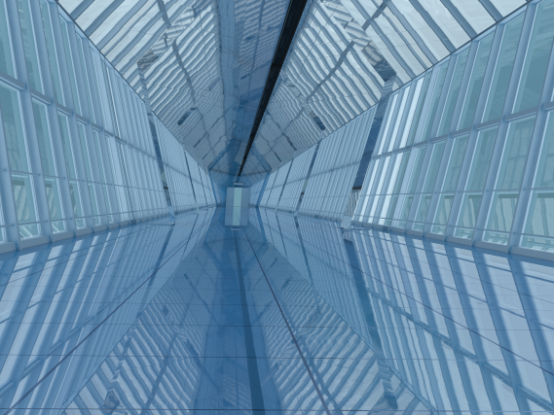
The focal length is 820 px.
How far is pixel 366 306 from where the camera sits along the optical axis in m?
6.04

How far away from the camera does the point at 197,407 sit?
3109mm

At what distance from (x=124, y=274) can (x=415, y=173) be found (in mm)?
30390

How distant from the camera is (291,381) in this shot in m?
3.56

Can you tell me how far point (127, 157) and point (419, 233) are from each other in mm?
8365

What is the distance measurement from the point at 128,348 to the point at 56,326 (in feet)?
2.62

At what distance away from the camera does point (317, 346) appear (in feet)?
14.4

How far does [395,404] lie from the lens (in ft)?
10.5

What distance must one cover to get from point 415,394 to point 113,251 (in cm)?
842

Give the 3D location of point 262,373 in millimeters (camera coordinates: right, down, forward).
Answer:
(-51, 612, 3697)

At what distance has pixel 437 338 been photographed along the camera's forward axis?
470cm

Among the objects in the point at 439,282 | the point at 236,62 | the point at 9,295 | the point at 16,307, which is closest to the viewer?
the point at 16,307

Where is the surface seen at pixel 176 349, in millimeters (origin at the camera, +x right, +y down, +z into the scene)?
(-447, 594, 4220)

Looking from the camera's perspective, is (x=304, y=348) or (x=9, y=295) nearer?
(x=304, y=348)

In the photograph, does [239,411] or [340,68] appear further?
[340,68]

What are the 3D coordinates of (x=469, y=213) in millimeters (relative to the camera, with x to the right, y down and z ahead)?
(6846, 196, 30874)

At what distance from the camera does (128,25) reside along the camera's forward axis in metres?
18.0

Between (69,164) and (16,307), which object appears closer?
(16,307)

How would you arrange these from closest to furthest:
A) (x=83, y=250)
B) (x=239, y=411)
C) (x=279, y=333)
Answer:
(x=239, y=411) < (x=279, y=333) < (x=83, y=250)

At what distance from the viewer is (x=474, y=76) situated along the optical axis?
1374 inches

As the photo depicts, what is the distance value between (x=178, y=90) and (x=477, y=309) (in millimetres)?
23302

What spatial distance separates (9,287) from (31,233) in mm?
17816

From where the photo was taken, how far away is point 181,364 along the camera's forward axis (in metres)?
3.85
